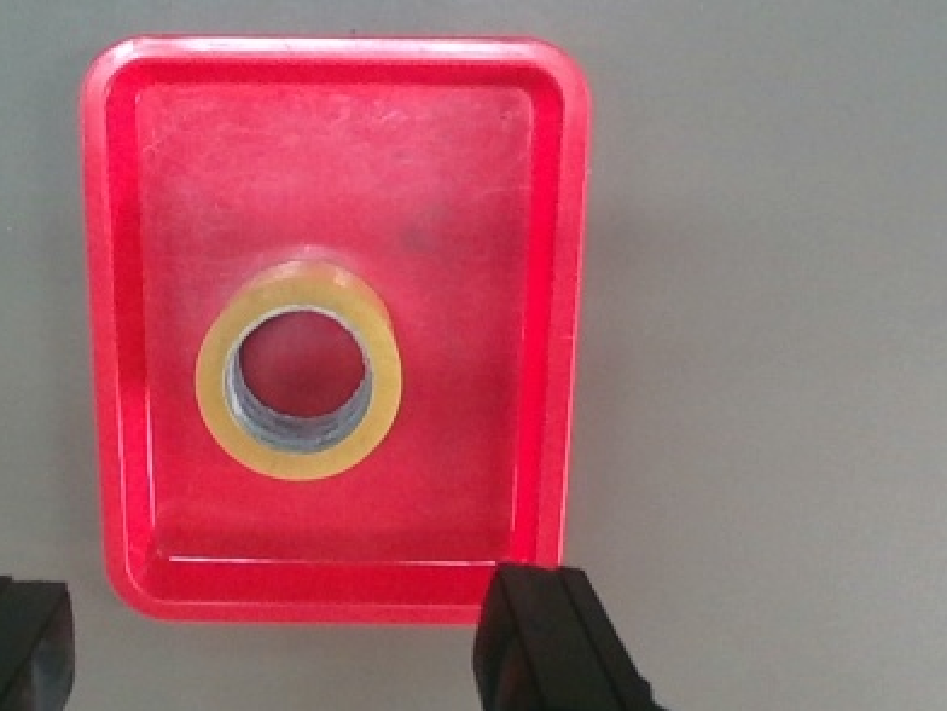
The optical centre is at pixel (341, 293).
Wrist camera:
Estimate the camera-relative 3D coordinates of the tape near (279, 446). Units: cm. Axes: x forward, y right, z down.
(50.6, -3.4, 8.2)

